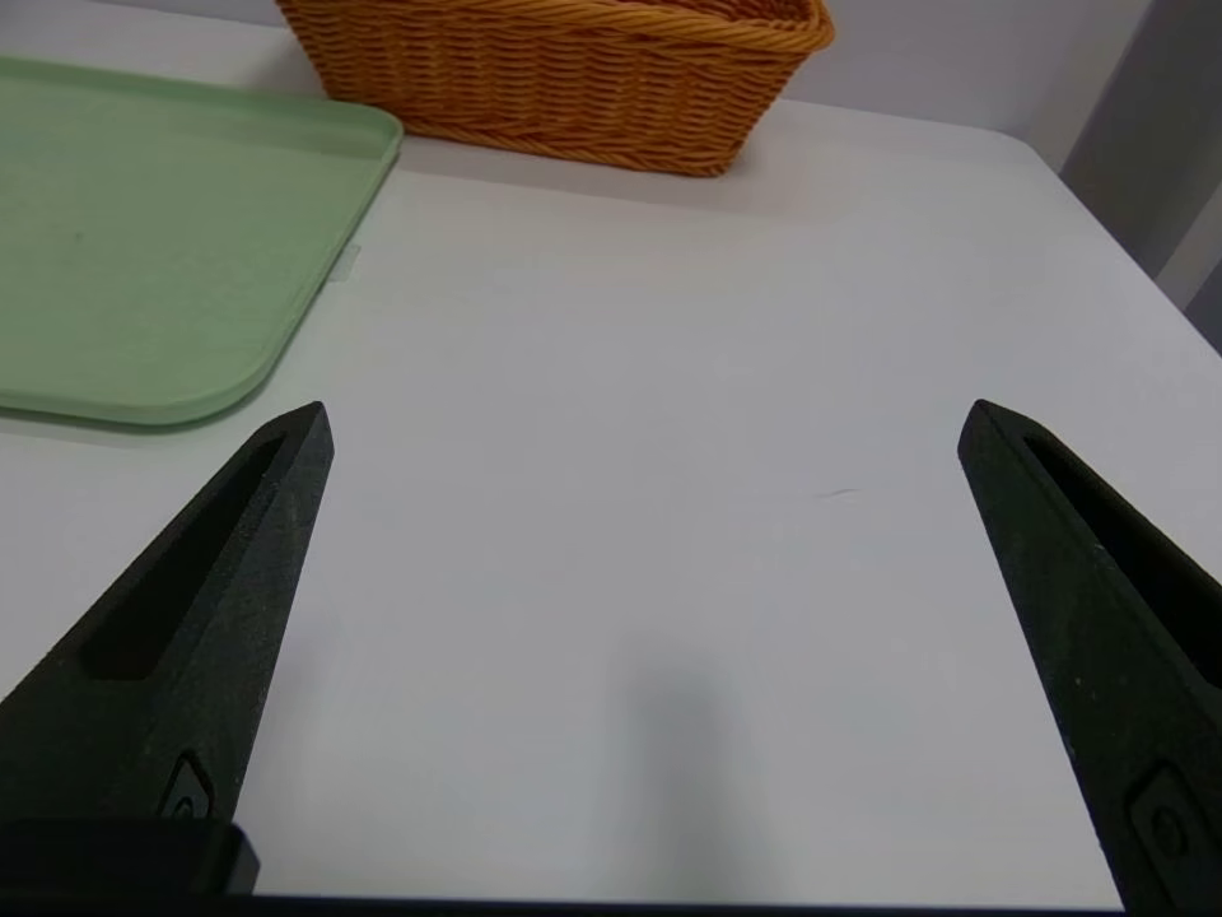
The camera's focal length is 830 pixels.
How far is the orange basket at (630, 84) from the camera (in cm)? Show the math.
True size ≈ 24.1 cm
Edges: (325, 87), (782, 87)
Size in pixels = 782 - 325 = 457 px
Depth = focal length × true size / size in pixels = 830 × 24.1 / 457 = 43.8 cm
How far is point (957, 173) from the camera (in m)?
0.513
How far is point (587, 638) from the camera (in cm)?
22.1
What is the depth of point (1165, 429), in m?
0.326
